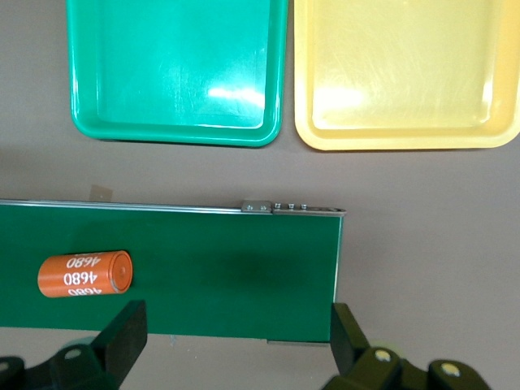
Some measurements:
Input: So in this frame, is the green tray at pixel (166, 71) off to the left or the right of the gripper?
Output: left
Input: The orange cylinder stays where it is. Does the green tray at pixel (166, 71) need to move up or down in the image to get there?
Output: down
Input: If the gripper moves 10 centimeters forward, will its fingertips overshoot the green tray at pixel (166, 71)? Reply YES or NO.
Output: NO
